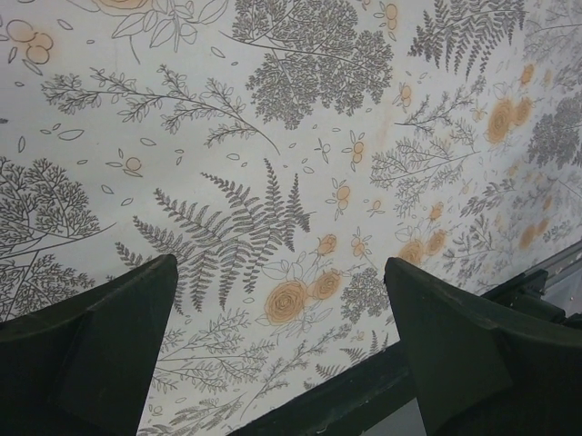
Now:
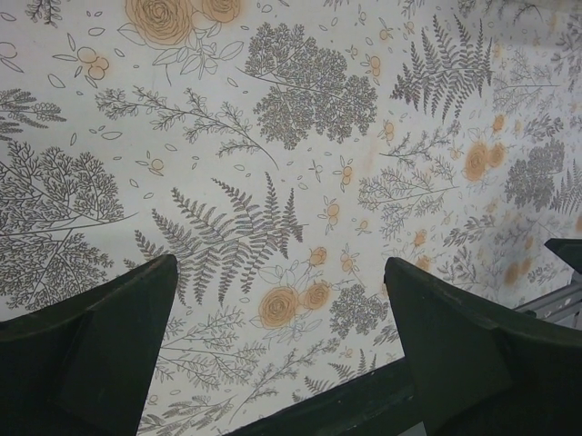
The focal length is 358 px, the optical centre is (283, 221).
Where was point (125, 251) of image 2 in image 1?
[107, 267]
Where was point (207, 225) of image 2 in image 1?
[201, 227]
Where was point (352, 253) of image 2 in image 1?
[364, 237]
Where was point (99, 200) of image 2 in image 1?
[67, 214]
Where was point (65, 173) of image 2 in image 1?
[18, 188]
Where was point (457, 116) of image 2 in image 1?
[483, 71]
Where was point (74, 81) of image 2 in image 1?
[9, 68]
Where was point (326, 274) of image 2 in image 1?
[336, 262]
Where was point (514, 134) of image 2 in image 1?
[543, 86]
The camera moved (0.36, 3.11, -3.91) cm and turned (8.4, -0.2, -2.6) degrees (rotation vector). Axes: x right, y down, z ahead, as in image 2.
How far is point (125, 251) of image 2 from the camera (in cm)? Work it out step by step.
In image 1: (107, 267)
Lens distortion: small
Without the rotation = (107, 267) rotated by (-8.4, 0.2, 2.6) degrees = (100, 313)
Disparity in y = 313 - 251 = 62 px
Pixels from centre = 313 - 221 = 92 px
Depth = (focal length · move down - pixels from centre · move ahead) / disparity = (358 · 3.11 - 92 · (-3.91)) / 62 = (1113.38 - (-359.72)) / 62 = 1473.1 / 62 = 23.8 cm
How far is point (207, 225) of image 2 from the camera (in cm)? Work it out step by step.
In image 1: (201, 227)
Lens distortion: small
Without the rotation = (201, 227) rotated by (-8.4, 0.2, 2.6) degrees = (200, 276)
Disparity in y = 276 - 225 = 51 px
Pixels from centre = 276 - 221 = 55 px
Depth = (focal length · move down - pixels from centre · move ahead) / disparity = (358 · 3.11 - 55 · (-3.91)) / 51 = (1113.38 - (-215.05)) / 51 = 1328.43 / 51 = 26.0 cm
